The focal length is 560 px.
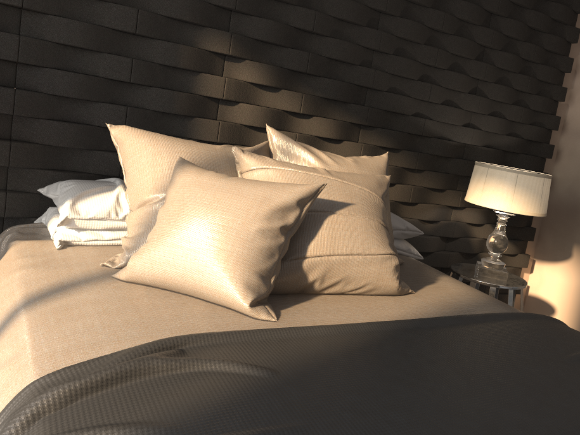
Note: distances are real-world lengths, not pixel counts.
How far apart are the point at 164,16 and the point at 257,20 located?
0.42 metres

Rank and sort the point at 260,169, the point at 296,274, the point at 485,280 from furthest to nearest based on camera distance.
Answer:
the point at 485,280 > the point at 260,169 > the point at 296,274

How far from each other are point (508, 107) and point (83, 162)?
250 cm

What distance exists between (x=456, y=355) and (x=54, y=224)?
1.48 m

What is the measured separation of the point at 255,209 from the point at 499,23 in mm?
2418

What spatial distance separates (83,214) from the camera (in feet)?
6.61

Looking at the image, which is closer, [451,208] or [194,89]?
[194,89]

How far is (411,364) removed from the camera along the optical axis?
1351 mm

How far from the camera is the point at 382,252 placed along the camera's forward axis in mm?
1863

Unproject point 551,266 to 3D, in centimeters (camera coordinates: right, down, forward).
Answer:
(188, 36, 384)

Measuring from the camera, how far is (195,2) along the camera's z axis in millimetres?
2443

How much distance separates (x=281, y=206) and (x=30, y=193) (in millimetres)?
1223

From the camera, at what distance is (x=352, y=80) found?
2.89m

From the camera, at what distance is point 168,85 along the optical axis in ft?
8.24

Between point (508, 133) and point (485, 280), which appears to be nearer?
point (485, 280)

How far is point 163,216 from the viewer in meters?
1.71

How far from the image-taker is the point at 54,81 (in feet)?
7.56

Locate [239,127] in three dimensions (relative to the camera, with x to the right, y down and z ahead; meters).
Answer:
(-0.24, -0.42, 2.68)

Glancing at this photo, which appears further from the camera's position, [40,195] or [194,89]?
[194,89]

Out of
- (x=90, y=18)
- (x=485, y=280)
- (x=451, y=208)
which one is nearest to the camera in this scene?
(x=90, y=18)

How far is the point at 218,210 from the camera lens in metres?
1.64

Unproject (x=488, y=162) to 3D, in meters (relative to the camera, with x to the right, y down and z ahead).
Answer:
(1.26, -0.35, 3.43)

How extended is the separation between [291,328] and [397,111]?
6.23 feet
